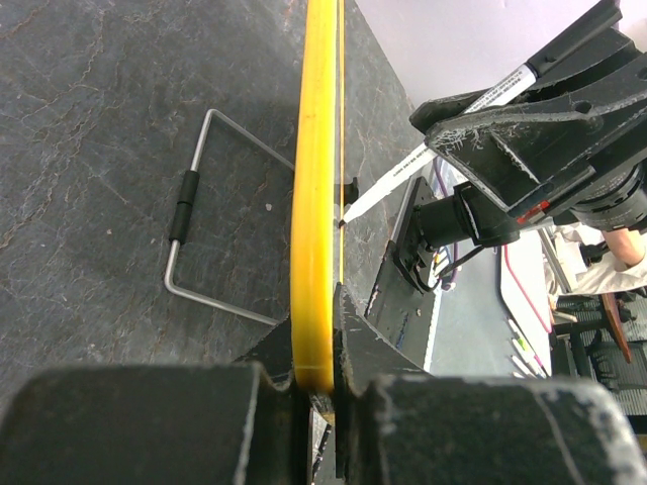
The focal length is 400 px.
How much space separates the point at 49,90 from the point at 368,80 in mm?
451

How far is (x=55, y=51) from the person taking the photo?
0.232 meters

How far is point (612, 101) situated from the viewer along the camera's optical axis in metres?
0.194

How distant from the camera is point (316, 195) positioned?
6.3 cm

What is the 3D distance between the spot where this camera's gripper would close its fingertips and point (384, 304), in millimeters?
302

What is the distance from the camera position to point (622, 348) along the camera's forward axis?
3.193 metres

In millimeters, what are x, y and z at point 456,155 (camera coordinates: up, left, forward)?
(46, -66, 207)

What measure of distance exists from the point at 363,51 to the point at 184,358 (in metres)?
0.534

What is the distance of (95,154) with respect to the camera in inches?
9.19

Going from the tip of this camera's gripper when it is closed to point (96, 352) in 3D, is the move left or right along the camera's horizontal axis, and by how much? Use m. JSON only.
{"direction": "left", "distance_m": 0.119}

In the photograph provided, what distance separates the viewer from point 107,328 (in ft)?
0.695

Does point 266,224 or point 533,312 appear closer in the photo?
point 266,224

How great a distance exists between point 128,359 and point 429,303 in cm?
39.0

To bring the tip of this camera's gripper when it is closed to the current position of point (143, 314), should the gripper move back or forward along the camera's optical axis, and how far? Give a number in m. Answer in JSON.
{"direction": "forward", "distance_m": 0.080}

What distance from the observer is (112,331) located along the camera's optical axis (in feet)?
0.700

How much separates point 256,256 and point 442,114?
0.176 metres

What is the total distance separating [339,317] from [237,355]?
7.30 inches

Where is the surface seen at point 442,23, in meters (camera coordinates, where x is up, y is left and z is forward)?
(0.363, -0.185, 0.648)

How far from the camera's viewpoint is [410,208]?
1.802 ft

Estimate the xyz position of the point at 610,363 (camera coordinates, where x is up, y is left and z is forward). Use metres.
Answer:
(-1.034, -2.418, 3.382)

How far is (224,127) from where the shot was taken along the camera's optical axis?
32.4cm

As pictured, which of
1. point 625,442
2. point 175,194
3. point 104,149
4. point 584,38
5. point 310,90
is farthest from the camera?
point 175,194

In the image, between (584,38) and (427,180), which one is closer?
(584,38)

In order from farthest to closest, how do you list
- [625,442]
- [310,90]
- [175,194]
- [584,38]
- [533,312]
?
1. [533,312]
2. [175,194]
3. [584,38]
4. [310,90]
5. [625,442]

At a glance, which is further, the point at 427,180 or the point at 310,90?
the point at 427,180

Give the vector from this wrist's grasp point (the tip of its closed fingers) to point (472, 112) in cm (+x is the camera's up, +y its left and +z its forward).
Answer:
(8.4, -7.3, 4.6)

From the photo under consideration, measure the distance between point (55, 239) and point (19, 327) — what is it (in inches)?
1.83
